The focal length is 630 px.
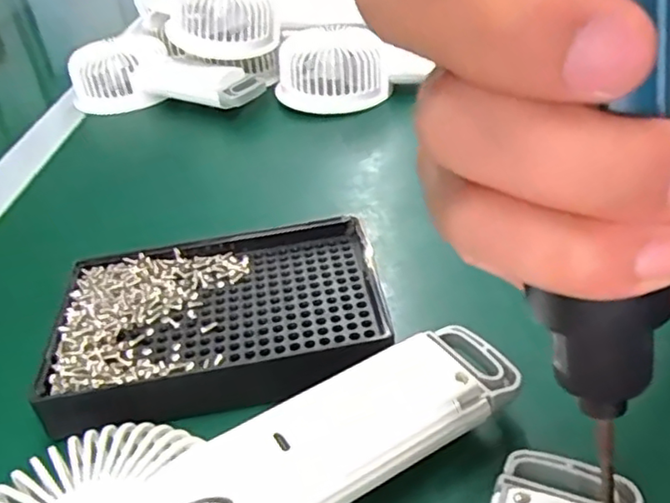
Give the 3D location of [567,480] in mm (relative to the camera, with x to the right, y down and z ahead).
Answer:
(69, 69, 187)

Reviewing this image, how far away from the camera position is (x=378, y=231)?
0.340 meters

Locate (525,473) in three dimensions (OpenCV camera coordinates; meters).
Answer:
(0.058, 0.068, 0.191)

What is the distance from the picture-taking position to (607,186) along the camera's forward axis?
0.332ft

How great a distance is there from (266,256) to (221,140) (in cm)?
19.5

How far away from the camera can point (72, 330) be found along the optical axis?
260 millimetres

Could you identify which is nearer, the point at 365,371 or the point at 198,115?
the point at 365,371

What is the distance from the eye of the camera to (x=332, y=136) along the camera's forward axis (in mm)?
455

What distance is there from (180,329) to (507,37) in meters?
0.203

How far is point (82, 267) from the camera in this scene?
29.5cm

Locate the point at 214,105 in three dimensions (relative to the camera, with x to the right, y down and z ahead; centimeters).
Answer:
(-9.1, -11.0, 47.2)

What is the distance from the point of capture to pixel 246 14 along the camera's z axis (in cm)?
45.8

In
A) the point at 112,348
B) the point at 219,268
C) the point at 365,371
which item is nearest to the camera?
the point at 365,371

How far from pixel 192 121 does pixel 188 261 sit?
216mm

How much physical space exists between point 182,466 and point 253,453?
0.069ft

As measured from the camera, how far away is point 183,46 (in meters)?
0.474

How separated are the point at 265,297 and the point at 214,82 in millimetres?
251

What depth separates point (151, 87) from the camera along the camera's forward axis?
489mm

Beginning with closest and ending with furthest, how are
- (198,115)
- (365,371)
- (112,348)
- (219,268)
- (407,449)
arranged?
(407,449) < (365,371) < (112,348) < (219,268) < (198,115)

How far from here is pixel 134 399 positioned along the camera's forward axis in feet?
0.757

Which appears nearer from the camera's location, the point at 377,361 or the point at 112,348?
the point at 377,361

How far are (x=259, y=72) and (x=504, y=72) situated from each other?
17.09 inches

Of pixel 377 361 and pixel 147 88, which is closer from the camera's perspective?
pixel 377 361
